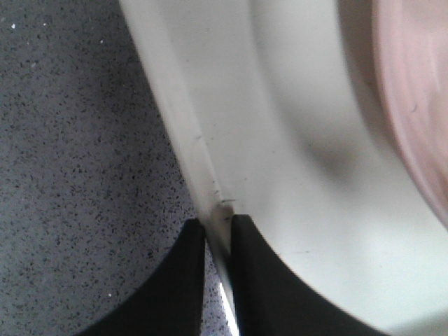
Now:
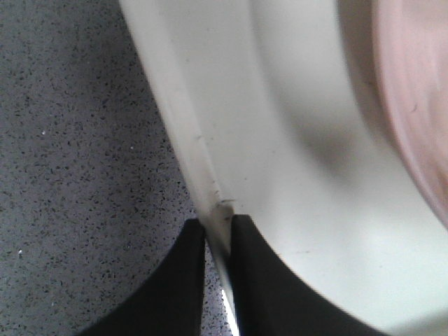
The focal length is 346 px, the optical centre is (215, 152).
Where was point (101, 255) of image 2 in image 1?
[71, 150]
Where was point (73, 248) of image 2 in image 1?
[44, 144]
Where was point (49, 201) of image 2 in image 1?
[19, 96]
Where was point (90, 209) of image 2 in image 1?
[60, 105]
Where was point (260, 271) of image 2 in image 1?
on the gripper
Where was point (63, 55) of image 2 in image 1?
out of view
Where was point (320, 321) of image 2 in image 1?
on the gripper
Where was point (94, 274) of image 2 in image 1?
[65, 169]
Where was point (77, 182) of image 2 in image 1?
[47, 77]
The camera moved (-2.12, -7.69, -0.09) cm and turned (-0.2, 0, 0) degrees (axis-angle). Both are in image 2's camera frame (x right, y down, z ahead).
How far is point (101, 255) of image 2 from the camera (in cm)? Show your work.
Same point in image 1: (71, 150)
Lens distortion: small
With the camera's turn undone = (71, 150) rotated by (0.2, 0, 0) degrees = (71, 149)
Shift in y = 149 - 255 = -106 px
Pixels from centre = 149 - 152 = -3 px
Depth = (focal length * move down - pixels from centre * move ahead) / shift = (346 * (-7.69) - (-3) * (-0.09)) / (-106) = (-2660.74 - 0.27) / (-106) = -2661.01 / (-106) = 25.1 cm
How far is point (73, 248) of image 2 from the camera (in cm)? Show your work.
Same point in image 1: (44, 144)
Lens distortion: small
With the camera's turn undone = (44, 144) rotated by (0.2, 0, 0) degrees = (44, 143)
Shift in y = 143 - 248 = -105 px
Pixels from centre = 143 - 152 = -9 px
Depth = (focal length * move down - pixels from centre * move ahead) / shift = (346 * (-7.69) - (-9) * (-0.09)) / (-105) = (-2660.74 - 0.81) / (-105) = -2661.55 / (-105) = 25.3 cm
